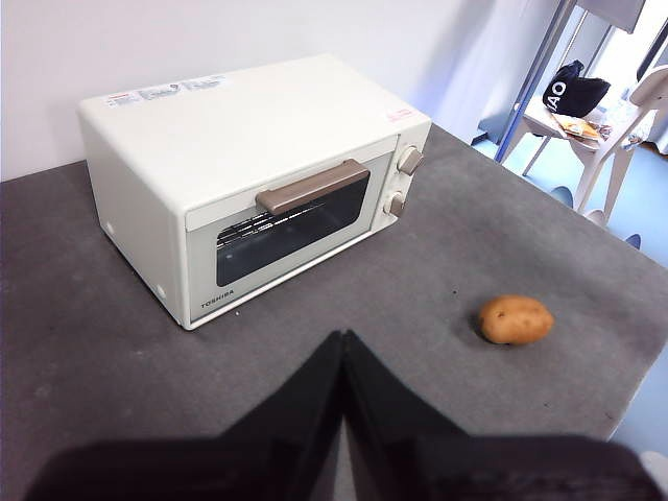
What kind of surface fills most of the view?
It is a flat, dark grey tabletop.
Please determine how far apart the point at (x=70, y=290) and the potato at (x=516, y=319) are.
That's roughly 54.3 centimeters.
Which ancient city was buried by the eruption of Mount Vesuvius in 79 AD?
Pompeii
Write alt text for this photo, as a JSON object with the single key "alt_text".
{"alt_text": "A white toaster oven and a potato on a dark tabletop, seen from above a dark gripper, with a white chair in the background."}
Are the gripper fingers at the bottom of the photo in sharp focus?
No, the dark gripper fingers look blurry compared with the rest of the scene.
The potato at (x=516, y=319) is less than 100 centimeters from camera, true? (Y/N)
Y
